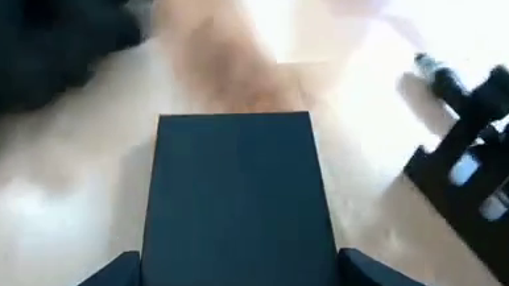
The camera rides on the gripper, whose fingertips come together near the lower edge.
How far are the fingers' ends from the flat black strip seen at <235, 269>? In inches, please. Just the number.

0.7

